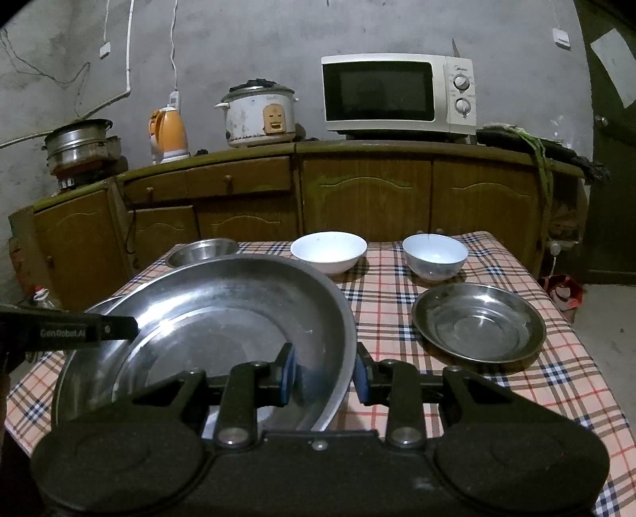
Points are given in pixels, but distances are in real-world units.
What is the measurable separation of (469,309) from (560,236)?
772mm

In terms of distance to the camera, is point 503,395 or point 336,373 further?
point 336,373

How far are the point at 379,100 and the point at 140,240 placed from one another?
103.4cm

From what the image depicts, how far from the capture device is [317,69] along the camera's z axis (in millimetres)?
1073

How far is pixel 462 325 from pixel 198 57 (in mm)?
1621

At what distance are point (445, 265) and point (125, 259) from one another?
1223mm

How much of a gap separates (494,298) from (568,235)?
0.758 meters

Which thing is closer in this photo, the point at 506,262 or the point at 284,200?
the point at 506,262

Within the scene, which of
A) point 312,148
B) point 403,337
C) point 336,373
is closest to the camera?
point 336,373

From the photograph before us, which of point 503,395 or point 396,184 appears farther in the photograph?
point 396,184

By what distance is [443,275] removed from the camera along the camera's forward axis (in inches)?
19.70

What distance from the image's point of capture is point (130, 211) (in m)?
1.015

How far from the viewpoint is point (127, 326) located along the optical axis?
0.179 m

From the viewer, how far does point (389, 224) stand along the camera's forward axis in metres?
0.835

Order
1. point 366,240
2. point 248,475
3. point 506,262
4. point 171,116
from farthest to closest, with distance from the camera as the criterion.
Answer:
1. point 171,116
2. point 366,240
3. point 506,262
4. point 248,475

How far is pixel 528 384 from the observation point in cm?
28.7

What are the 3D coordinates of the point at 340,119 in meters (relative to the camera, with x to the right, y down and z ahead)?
(0.063, -0.474, 0.799)

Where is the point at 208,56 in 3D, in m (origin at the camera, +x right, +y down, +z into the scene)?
(-0.560, -1.115, 1.105)

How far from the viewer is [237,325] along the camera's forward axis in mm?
195

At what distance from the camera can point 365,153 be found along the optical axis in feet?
2.496

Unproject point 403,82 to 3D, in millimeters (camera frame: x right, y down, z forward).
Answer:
(242, -568, 703)

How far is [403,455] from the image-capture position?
0.163 ft

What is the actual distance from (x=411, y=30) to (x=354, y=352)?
1400 millimetres
